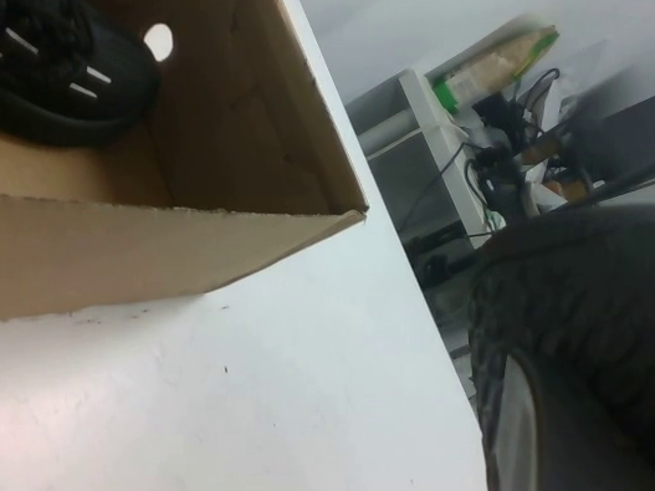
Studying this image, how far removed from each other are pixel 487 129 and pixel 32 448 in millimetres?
1335

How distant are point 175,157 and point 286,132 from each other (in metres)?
0.088

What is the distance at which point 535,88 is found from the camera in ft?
5.598

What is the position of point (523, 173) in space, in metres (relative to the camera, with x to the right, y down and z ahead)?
(0.414, -0.152, 1.602)

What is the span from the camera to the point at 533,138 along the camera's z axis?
164.6cm

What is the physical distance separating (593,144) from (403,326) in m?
1.387

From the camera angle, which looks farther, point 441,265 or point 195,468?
point 441,265

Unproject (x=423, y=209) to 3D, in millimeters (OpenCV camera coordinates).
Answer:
(203, -76, 1599)

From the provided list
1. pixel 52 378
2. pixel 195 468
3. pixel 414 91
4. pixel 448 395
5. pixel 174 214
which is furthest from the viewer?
pixel 414 91

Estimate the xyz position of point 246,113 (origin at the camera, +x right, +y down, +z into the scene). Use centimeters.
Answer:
(-4.8, -7.8, 44.5)

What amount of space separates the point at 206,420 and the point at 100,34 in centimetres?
22.1

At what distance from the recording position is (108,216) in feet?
0.832

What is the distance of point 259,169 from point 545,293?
1.098 ft

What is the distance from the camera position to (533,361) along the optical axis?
0.346 feet

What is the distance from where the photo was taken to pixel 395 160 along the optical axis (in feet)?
4.706

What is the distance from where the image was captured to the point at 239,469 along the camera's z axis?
0.445 meters

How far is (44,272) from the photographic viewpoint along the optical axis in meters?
0.294

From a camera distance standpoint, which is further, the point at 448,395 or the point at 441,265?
the point at 441,265

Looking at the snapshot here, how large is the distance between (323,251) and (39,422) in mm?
367

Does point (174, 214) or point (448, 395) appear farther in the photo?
point (448, 395)

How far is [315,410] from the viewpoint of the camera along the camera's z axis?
545 millimetres

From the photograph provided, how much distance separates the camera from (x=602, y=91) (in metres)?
1.954

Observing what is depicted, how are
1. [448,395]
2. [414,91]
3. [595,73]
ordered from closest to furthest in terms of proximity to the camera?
[448,395]
[414,91]
[595,73]
